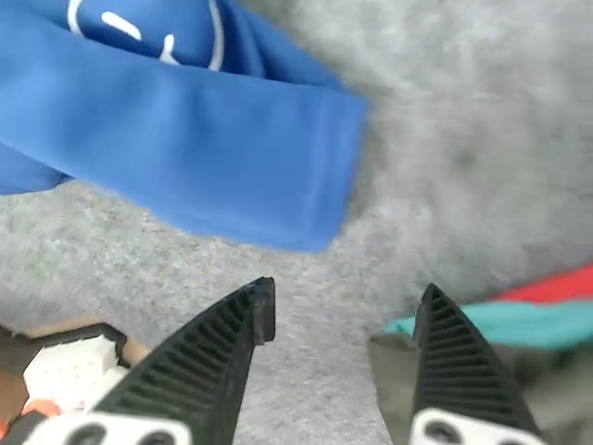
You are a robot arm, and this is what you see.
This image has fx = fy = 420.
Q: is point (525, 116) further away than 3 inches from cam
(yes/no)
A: Yes.
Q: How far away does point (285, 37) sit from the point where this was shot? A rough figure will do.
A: 6 inches, roughly.
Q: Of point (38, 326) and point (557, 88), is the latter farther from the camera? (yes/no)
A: No.
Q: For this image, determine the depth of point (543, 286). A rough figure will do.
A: Close to 8 inches.
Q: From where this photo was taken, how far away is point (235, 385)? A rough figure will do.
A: Roughly 4 inches.
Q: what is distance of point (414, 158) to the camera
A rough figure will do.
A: Close to 7 inches.
